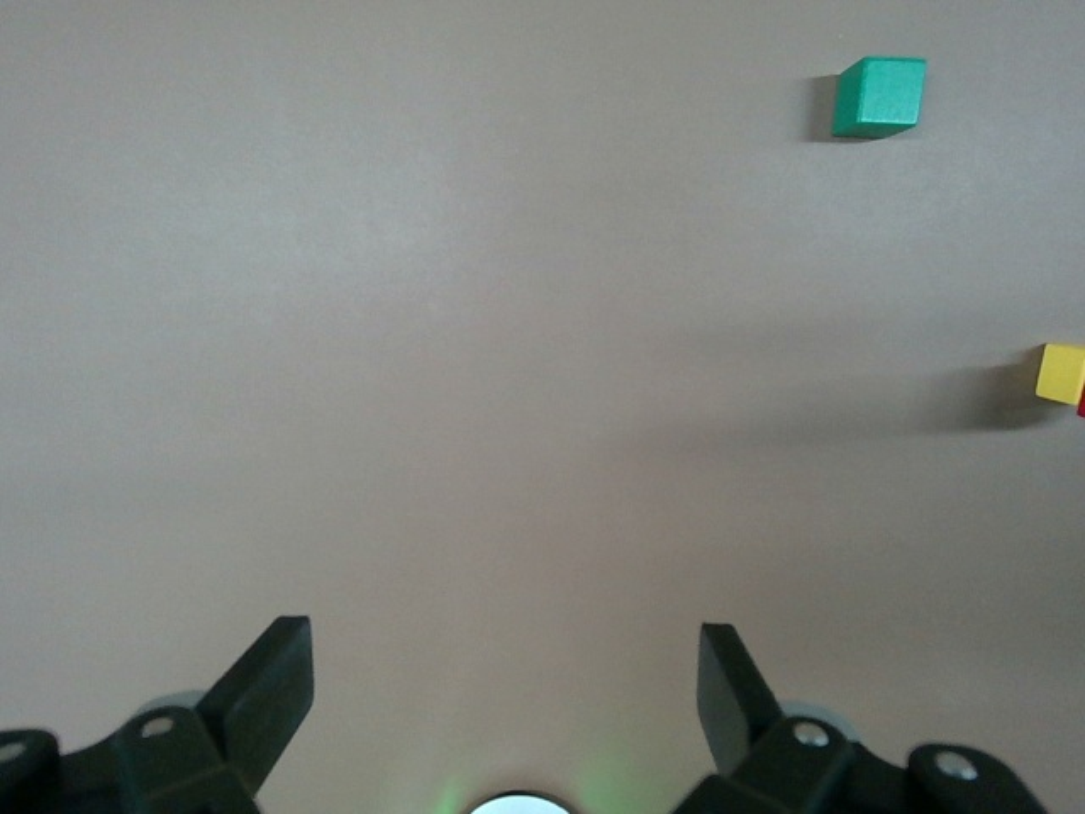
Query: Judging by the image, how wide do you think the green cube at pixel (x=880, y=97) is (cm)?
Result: 6.3 centimetres
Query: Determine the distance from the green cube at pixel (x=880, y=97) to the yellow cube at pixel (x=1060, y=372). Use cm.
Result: 30.0 centimetres
